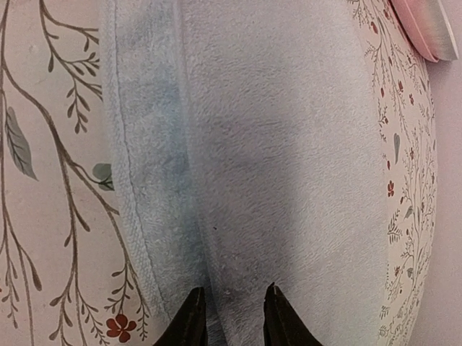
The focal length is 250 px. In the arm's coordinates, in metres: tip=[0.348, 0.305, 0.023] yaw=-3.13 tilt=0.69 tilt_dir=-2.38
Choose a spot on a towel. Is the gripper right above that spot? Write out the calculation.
Towel: pixel (247, 165)
Where the gripper would land: (219, 285)
Gap right in the image ≈ 0.017 m
Gap up in the image ≈ 0.055 m
Image right, in the arm's axes = (cos(yaw), sin(yaw)) = (cos(-3.13), sin(-3.13)) = (-1.000, -0.012)
Image up, in the arm's axes = (-sin(yaw), cos(yaw)) = (0.012, -1.000)
Move = gap right × image right + gap up × image up = 0.017 × (-1.000, -0.012) + 0.055 × (0.012, -1.000) = (-0.016, -0.055) m
Goal = tip + move = (0.348, 0.305) + (-0.016, -0.055) = (0.332, 0.250) m
Distance to move = √((-0.016)² + (-0.055)²) = 0.057 m
Lined up (within 0.02 m)? 0.057 ≥ 0.02, so no
